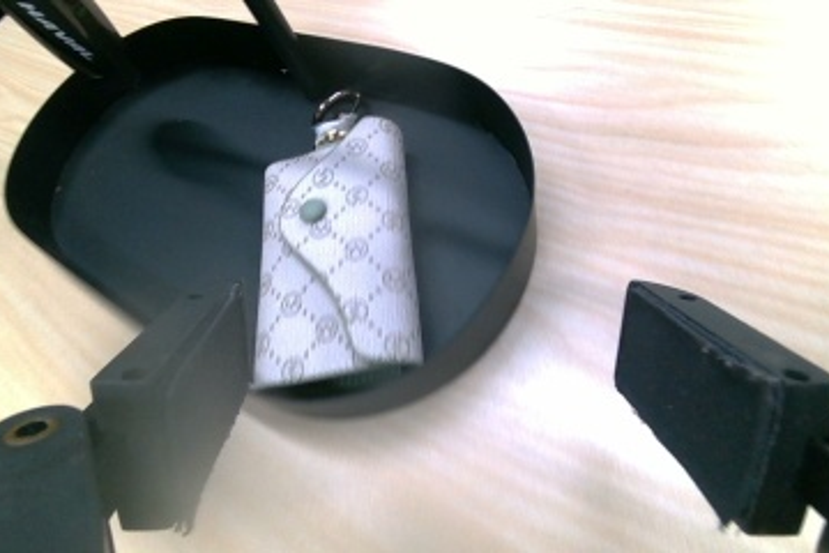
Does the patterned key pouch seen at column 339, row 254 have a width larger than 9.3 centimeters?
nope
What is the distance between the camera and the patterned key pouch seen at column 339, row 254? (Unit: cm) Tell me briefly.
The patterned key pouch seen at column 339, row 254 sits 18.1 centimeters from the camera.
